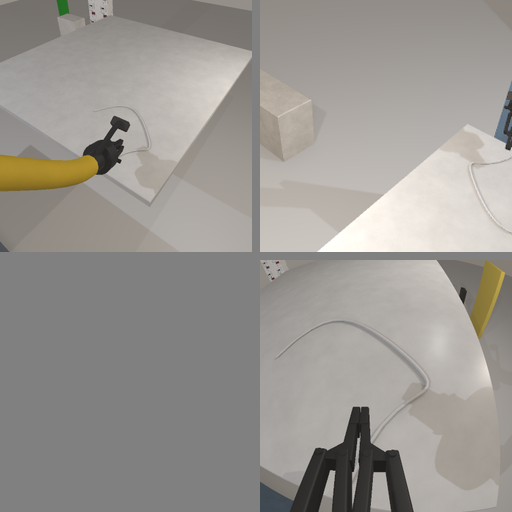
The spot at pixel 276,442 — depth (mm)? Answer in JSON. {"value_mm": 170}
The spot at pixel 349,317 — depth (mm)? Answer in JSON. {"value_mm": 295}
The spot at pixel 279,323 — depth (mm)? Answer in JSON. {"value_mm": 328}
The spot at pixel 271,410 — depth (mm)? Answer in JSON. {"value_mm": 196}
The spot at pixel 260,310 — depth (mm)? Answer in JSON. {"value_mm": 415}
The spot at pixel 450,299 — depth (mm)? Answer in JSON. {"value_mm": 322}
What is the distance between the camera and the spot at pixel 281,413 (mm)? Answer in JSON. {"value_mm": 193}
